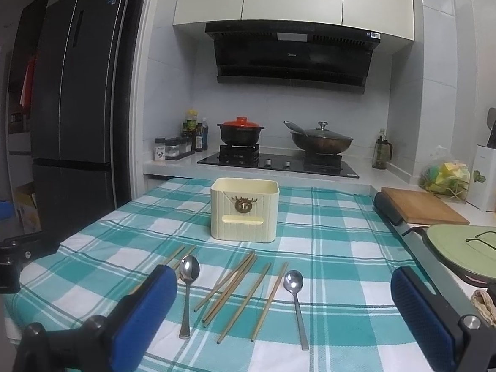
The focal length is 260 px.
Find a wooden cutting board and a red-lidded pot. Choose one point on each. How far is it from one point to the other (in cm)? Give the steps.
Wooden cutting board: pixel (417, 207), depth ≈ 71.2 cm
Red-lidded pot: pixel (241, 132), depth ≈ 125.6 cm
Gap in the image plane ≈ 69.8 cm
Depth gap = 125.6 - 71.2 = 54.4 cm
Total distance = √(gap in the image plane² + depth gap²) = √(69.8² + 54.4²) = 88.5 cm
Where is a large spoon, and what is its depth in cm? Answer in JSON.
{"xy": [292, 281], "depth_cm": 45.0}
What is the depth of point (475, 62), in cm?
78.6
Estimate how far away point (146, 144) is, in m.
1.081
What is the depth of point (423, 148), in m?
1.053
